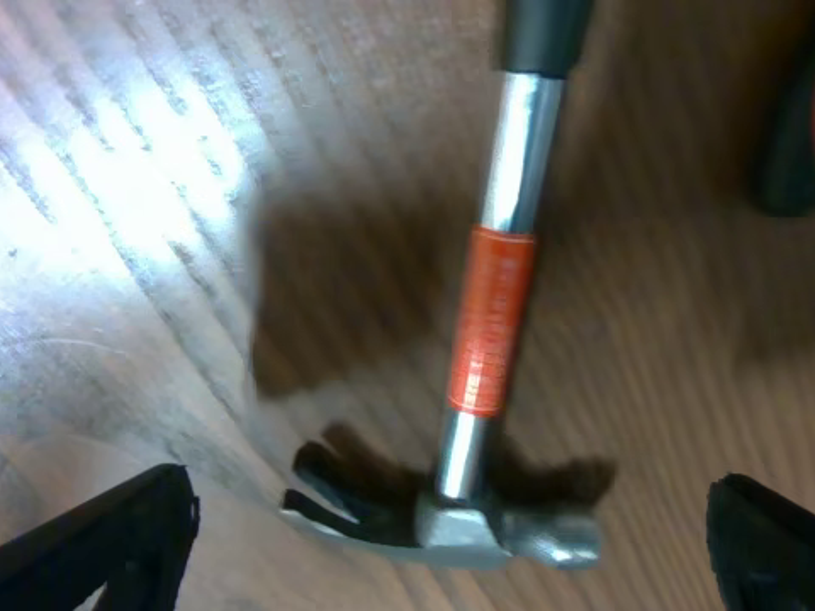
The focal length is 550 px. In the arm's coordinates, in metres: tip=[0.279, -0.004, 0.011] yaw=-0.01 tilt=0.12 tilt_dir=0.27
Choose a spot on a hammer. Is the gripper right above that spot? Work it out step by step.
Hammer: pixel (449, 526)
Where the gripper would land: (442, 444)
Gap right in the picture ≈ 0.001 m
Gap up in the picture ≈ -0.018 m
Picture right, in the arm's axes = (cos(yaw), sin(yaw)) = (cos(-0.01), sin(-0.01)) = (1.000, -0.010)
Picture up, in the arm's axes = (-sin(yaw), cos(yaw)) = (0.010, 1.000)
Move = gap right * picture right + gap up * picture up = 0.001 * (1.000, -0.010) + (-0.018) * (0.010, 1.000) = (0.001, -0.018) m
New position = tip + move = (0.279, -0.004) + (0.001, -0.018) = (0.280, -0.022) m
Distance to move = sqrt(0.001^2 + (-0.018)^2) = 0.018 m
Lined up (within 0.02 m)? 0.018 < 0.02, so yes
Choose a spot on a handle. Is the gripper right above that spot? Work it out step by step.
Handle: pixel (540, 33)
Where the gripper would land: (442, 444)
Gap right in the picture ≈ 0.014 m
Gap up in the picture ≈ 0.073 m
Picture right, in the arm's axes = (cos(yaw), sin(yaw)) = (cos(-0.01), sin(-0.01)) = (1.000, -0.010)
Picture up, in the arm's axes = (-sin(yaw), cos(yaw)) = (0.010, 1.000)
Move = gap right * picture right + gap up * picture up = 0.014 * (1.000, -0.010) + 0.073 * (0.010, 1.000) = (0.015, 0.073) m
New position = tip + move = (0.279, -0.004) + (0.015, 0.073) = (0.294, 0.069) m
Distance to move = sqrt(0.015^2 + 0.073^2) = 0.075 m
Lined up (within 0.02 m)? 0.075 >= 0.02, so no
